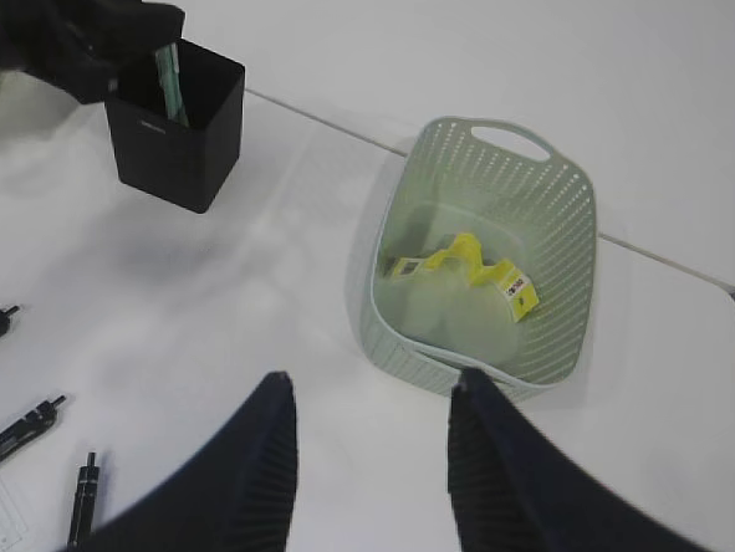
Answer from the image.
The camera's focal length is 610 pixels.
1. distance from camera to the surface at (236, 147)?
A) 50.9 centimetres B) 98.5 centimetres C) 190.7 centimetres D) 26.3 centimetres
A) 50.9 centimetres
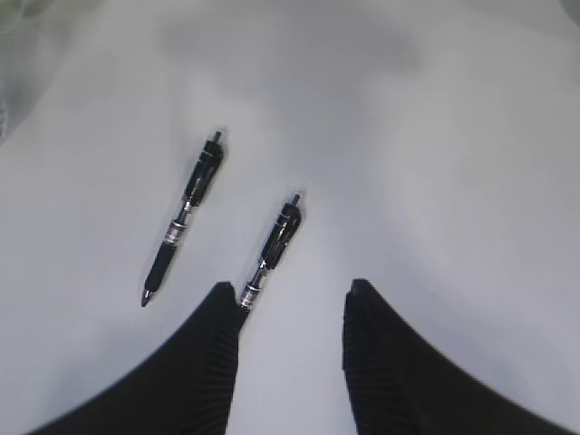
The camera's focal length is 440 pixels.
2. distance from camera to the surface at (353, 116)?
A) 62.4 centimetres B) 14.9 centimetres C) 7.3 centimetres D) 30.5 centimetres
D) 30.5 centimetres
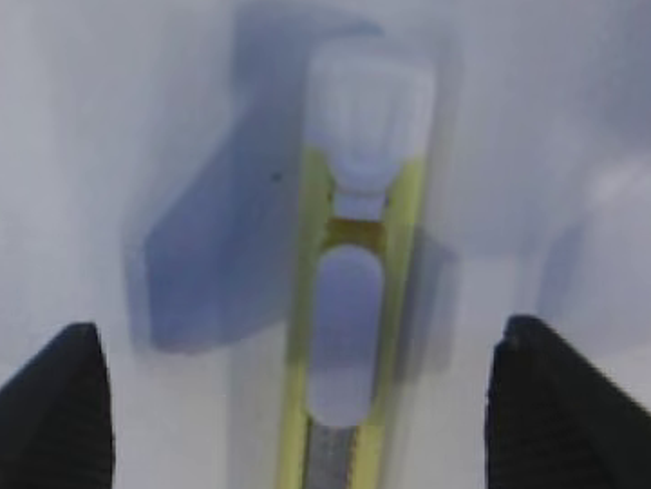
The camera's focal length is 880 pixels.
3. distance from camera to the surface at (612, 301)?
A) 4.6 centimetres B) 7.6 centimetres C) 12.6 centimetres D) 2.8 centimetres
C) 12.6 centimetres
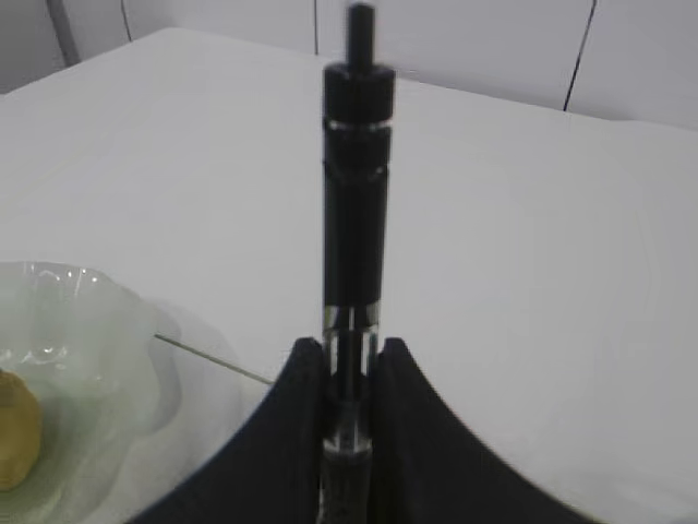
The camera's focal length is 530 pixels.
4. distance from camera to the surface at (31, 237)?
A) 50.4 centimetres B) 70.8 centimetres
A) 50.4 centimetres
